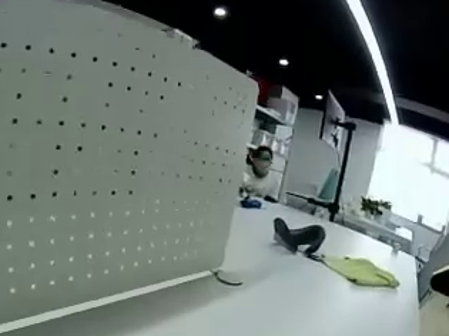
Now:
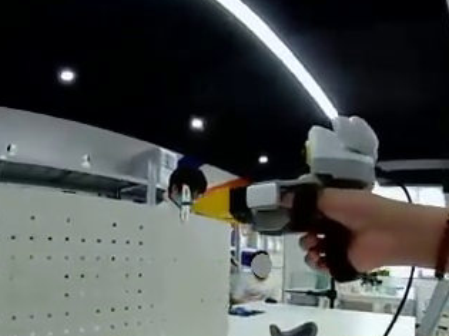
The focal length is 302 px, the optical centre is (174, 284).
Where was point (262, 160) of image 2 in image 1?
[283, 62]
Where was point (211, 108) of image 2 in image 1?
[240, 0]
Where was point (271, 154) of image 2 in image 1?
[293, 60]
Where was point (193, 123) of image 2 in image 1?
[217, 10]
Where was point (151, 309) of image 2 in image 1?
[152, 160]
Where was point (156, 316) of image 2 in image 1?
[156, 170]
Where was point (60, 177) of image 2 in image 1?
hidden
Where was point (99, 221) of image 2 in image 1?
[100, 38]
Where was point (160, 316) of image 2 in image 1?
[161, 171]
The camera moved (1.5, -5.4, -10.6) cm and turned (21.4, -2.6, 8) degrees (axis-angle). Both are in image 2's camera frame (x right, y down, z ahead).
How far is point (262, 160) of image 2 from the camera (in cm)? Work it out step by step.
Same point in image 1: (283, 62)
Lens distortion: too large to triangulate
Depth ~ 480.2 cm
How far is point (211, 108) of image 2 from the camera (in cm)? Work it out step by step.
Same point in image 1: (240, 0)
Lens distortion: too large to triangulate
Depth ~ 328.2 cm
